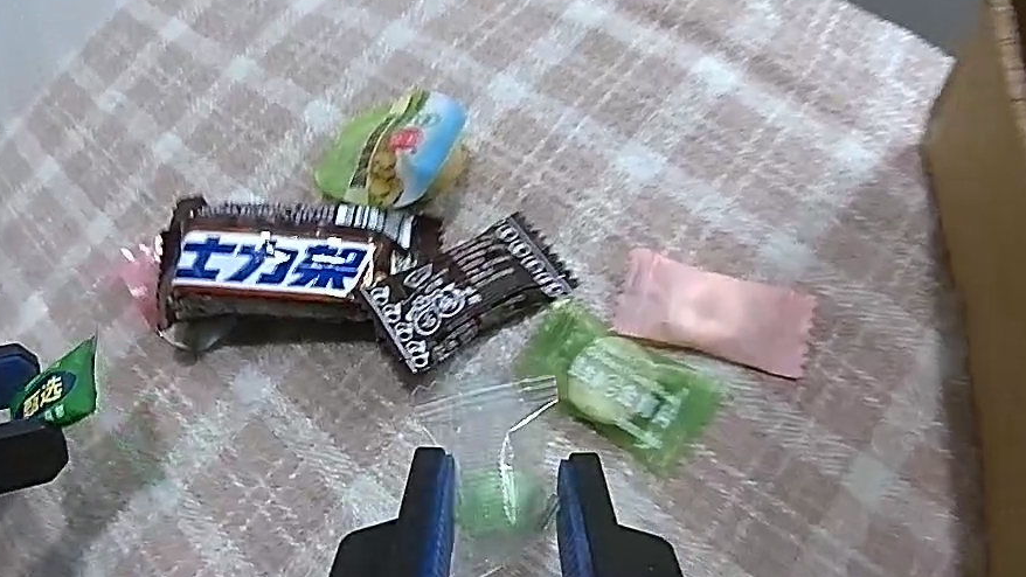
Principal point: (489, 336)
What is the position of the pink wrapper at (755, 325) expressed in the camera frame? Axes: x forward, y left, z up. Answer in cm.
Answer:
(16.6, -6.3, -0.9)
